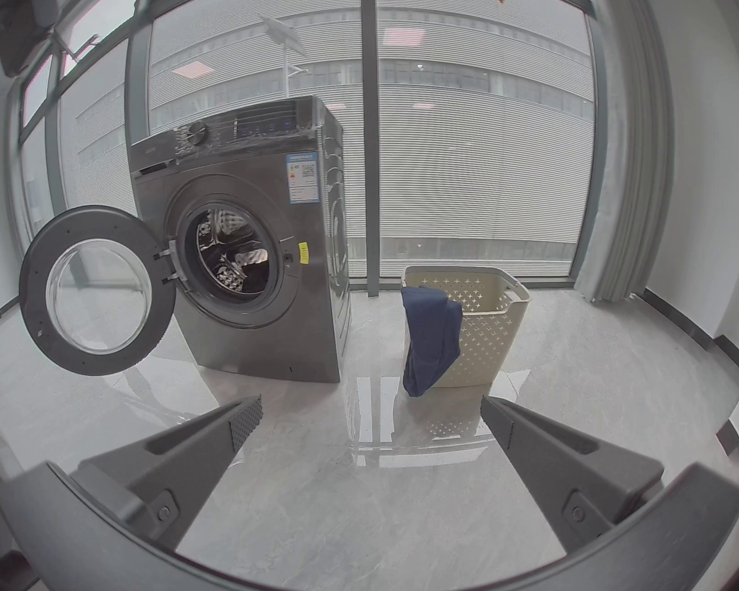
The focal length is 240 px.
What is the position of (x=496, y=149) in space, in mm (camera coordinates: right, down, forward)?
(703, -788, 1050)

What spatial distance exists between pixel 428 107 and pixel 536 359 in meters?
1.286

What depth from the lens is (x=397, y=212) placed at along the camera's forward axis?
48.78 inches

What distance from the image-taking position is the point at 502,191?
45.91 inches

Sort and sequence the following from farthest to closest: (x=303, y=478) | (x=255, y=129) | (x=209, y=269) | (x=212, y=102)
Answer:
1. (x=212, y=102)
2. (x=209, y=269)
3. (x=303, y=478)
4. (x=255, y=129)

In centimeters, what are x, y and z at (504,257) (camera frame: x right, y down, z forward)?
(85.8, -23.5, 136.5)

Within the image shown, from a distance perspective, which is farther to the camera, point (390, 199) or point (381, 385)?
point (390, 199)

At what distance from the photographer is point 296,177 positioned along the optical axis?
18.24 inches

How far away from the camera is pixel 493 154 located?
3.501ft

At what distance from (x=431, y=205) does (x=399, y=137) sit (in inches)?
15.86

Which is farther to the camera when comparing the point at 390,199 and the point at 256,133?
the point at 390,199

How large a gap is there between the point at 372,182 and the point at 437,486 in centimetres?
116.7

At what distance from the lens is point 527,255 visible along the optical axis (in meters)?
1.359

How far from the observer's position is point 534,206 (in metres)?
1.201

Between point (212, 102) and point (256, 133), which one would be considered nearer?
point (256, 133)

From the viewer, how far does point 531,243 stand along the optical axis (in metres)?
1.316

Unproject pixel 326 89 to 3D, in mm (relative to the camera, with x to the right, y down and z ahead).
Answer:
(-210, -1008, 896)

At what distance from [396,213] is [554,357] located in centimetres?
104.7

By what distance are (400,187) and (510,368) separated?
100.5cm

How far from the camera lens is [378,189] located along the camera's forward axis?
3.463 ft

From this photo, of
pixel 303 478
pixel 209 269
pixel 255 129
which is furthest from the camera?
pixel 209 269

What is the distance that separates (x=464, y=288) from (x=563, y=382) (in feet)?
1.780

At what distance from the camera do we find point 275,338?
0.692 m
